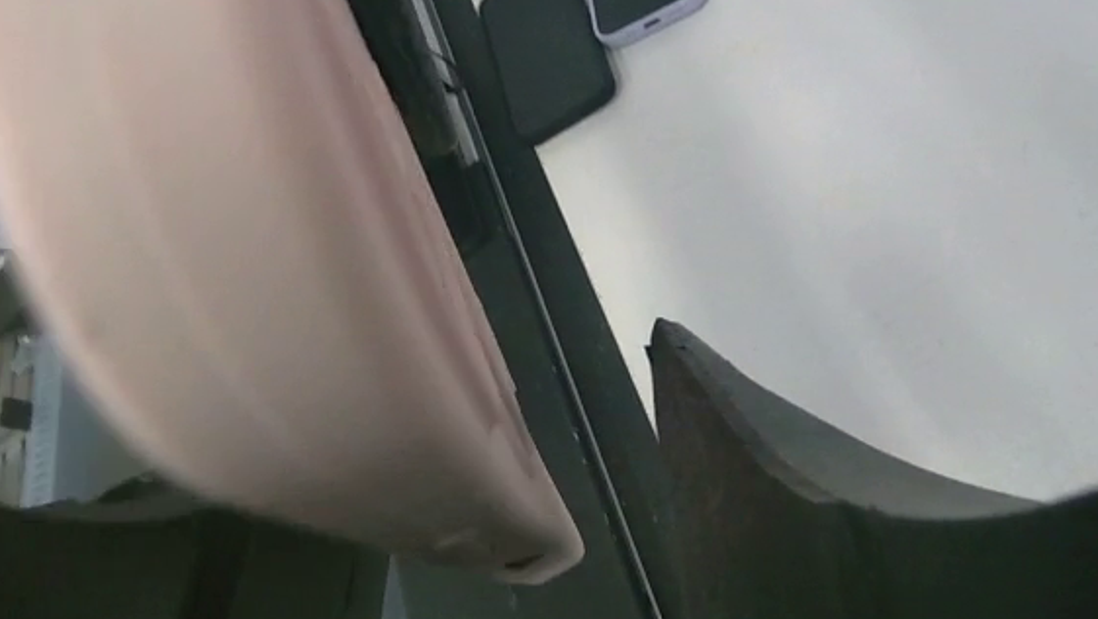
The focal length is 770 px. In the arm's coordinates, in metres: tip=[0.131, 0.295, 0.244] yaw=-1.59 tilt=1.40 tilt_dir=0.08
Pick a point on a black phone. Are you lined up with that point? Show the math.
Black phone: pixel (550, 59)
Going straight down, the gripper lands at: (814, 514)
Offset right in the image ≈ -0.119 m
Offset up in the image ≈ 0.296 m
Image right, in the arm's axes = (cos(yaw), sin(yaw)) = (cos(-1.59), sin(-1.59)) = (-0.019, -1.000)
Image up, in the arm's axes = (-sin(yaw), cos(yaw)) = (1.000, -0.019)
Move = offset right · image right + offset up · image up = -0.119 · (-0.019, -1.000) + 0.296 · (1.000, -0.019) = (0.298, 0.113) m
Target = tip + move = (0.131, 0.295) + (0.298, 0.113) = (0.429, 0.408) m
Length of the move = √(0.298² + 0.113²) = 0.319 m
Lined up (within 0.02 m)? 0.319 ≥ 0.02, so no
